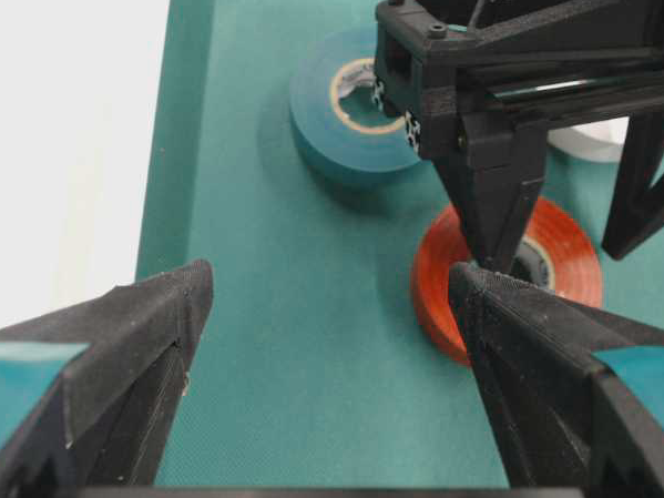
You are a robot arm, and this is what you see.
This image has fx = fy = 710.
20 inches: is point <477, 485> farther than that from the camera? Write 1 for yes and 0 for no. 0
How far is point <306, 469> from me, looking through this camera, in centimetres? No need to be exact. Around 26 centimetres
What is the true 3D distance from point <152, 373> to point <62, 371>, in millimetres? Around 45 millimetres
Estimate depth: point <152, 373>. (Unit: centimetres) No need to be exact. Around 14 centimetres
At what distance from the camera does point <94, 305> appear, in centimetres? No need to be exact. Around 13 centimetres
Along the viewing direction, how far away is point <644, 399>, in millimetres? Around 89 millimetres
